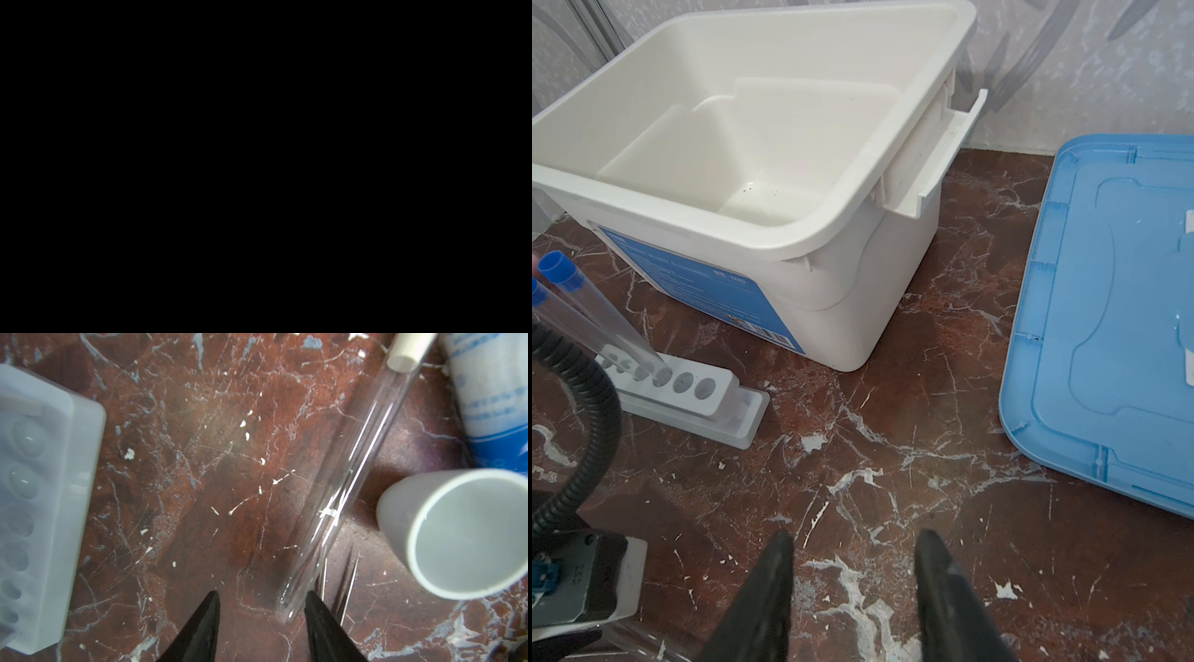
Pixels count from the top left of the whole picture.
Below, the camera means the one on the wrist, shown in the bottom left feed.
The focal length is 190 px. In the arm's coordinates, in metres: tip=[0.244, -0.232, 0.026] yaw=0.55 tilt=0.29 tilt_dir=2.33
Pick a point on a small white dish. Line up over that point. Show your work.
Small white dish: pixel (462, 532)
Going straight down, the gripper lands at: (263, 578)
Offset right in the picture ≈ 0.085 m
Offset up in the picture ≈ 0.039 m
Picture right, in the arm's axes = (cos(yaw), sin(yaw)) = (cos(0.55), sin(0.55)) = (0.853, 0.523)
Picture up, in the arm's axes = (-sin(yaw), cos(yaw)) = (-0.523, 0.853)
Move = offset right × picture right + offset up × picture up = 0.085 × (0.853, 0.523) + 0.039 × (-0.523, 0.853) = (0.052, 0.078) m
New position = tip + move = (0.244, -0.232) + (0.052, 0.078) = (0.296, -0.154) m
Distance to move = √(0.052² + 0.078²) = 0.094 m
Lined up before the move (within 0.02 m)? 0.094 ≥ 0.02, so no
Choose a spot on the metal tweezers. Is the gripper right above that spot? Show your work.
Metal tweezers: pixel (346, 599)
Going straight down, the gripper lands at: (263, 578)
Offset right in the picture ≈ 0.051 m
Offset up in the picture ≈ -0.011 m
Picture right, in the arm's axes = (cos(yaw), sin(yaw)) = (cos(0.55), sin(0.55)) = (0.853, 0.523)
Picture up, in the arm's axes = (-sin(yaw), cos(yaw)) = (-0.523, 0.853)
Move = offset right × picture right + offset up × picture up = 0.051 × (0.853, 0.523) + (-0.011) × (-0.523, 0.853) = (0.049, 0.017) m
New position = tip + move = (0.244, -0.232) + (0.049, 0.017) = (0.293, -0.215) m
Distance to move = √(0.049² + 0.017²) = 0.052 m
Lined up (within 0.02 m)? 0.052 ≥ 0.02, so no
